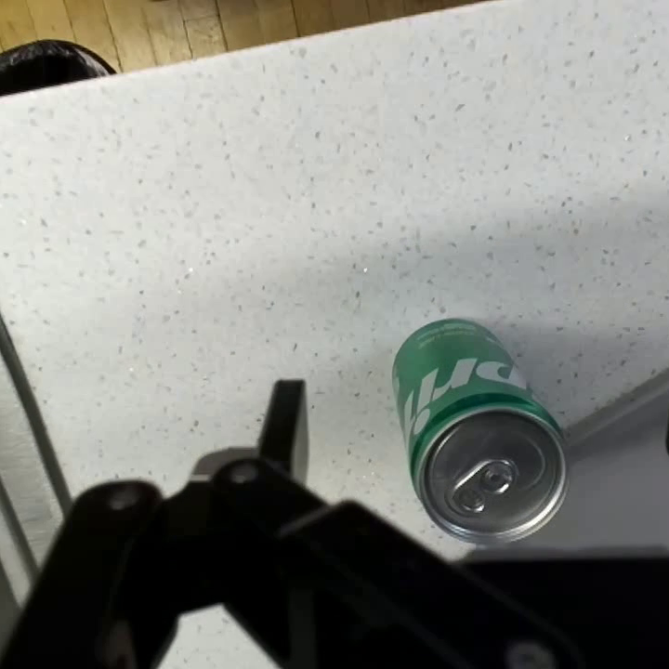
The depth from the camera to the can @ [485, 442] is 24.7cm.
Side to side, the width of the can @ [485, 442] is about 5.3cm.
